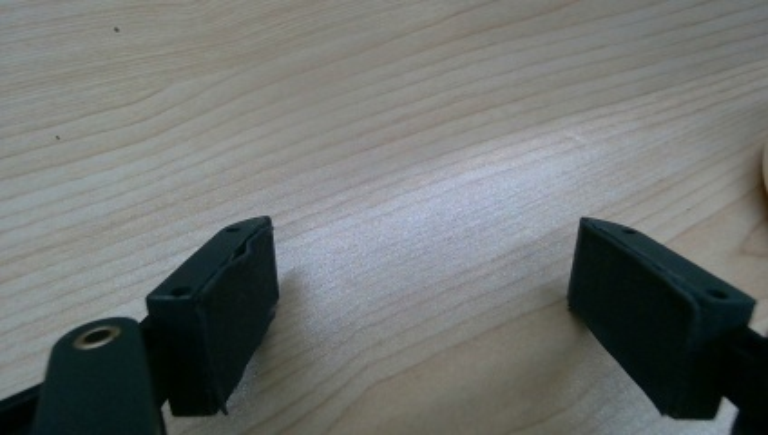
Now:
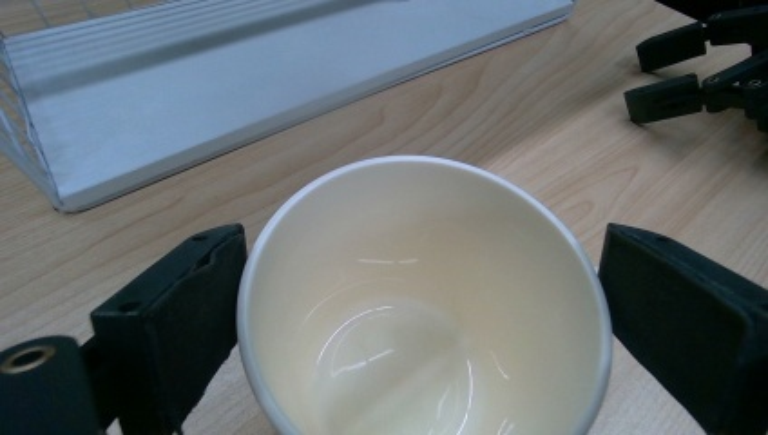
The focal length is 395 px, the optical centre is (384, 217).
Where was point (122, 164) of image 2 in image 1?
out of view
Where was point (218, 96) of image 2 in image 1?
out of view
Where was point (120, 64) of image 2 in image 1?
out of view
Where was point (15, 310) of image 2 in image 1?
[383, 64]
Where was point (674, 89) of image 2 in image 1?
moved
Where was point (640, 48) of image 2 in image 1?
out of view
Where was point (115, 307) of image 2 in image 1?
on the gripper
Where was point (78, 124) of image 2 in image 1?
out of view
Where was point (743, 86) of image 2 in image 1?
out of view
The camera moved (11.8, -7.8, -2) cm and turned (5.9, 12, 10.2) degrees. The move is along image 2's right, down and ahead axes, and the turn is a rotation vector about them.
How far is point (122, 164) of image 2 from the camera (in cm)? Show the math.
Same point in image 1: out of view, so can't triangulate
Estimated depth ~ 19.9 cm
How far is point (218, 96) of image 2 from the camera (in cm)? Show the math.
Same point in image 1: out of view, so can't triangulate
Estimated depth ~ 23.3 cm
